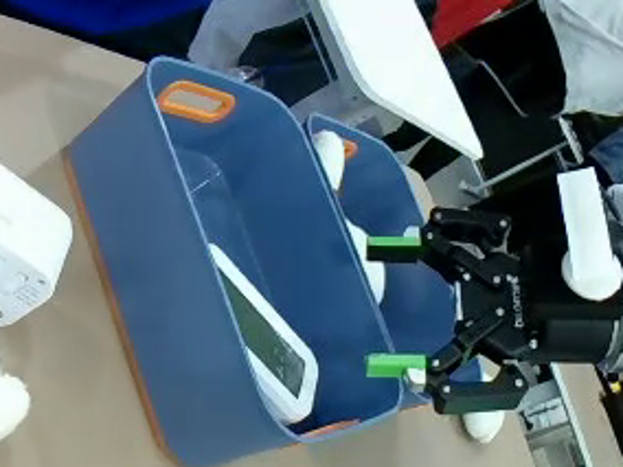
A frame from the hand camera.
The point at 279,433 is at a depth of 458 millimeters.
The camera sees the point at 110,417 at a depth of 482 millimeters.
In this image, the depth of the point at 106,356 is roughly 506 millimeters.
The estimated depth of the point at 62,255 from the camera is 414 millimeters.
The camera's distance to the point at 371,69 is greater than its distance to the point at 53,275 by 938 millimeters.
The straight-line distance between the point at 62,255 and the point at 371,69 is 1001 millimeters.
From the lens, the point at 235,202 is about 709 millimeters away.
